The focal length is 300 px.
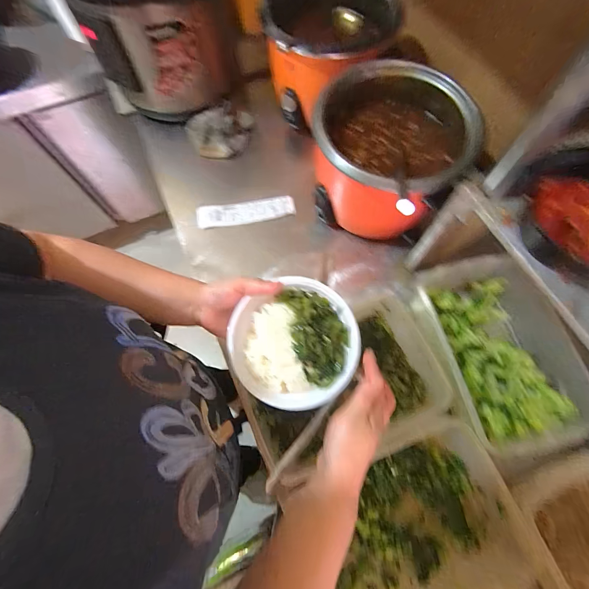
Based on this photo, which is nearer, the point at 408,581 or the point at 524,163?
the point at 524,163

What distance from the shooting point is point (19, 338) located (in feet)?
0.66

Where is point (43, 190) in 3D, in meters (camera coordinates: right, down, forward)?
(-0.911, -0.378, 1.124)

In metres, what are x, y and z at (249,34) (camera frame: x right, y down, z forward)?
(-0.118, -0.693, 0.822)

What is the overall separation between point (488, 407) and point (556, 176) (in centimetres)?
36.4

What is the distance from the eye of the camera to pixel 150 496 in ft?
0.70

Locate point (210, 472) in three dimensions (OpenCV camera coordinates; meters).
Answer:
(-0.075, 0.160, 0.272)

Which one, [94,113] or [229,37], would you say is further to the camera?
[94,113]

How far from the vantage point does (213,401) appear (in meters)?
0.40

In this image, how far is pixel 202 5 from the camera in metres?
0.58

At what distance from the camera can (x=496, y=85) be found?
2.000ft

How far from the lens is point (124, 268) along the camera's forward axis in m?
0.38

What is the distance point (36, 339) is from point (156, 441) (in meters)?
0.11

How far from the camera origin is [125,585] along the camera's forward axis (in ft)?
0.56

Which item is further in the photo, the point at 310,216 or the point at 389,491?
the point at 310,216

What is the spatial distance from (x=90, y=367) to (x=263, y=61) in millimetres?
925

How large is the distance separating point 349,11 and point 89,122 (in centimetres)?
79.1

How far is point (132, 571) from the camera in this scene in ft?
0.58

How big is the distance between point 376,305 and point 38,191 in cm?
127.4

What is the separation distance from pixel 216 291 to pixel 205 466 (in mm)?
207

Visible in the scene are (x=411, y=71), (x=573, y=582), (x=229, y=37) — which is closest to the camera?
(x=573, y=582)

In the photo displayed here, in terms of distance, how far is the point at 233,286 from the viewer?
0.40m

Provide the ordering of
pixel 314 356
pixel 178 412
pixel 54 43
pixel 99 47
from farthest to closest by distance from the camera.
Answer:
1. pixel 54 43
2. pixel 99 47
3. pixel 314 356
4. pixel 178 412
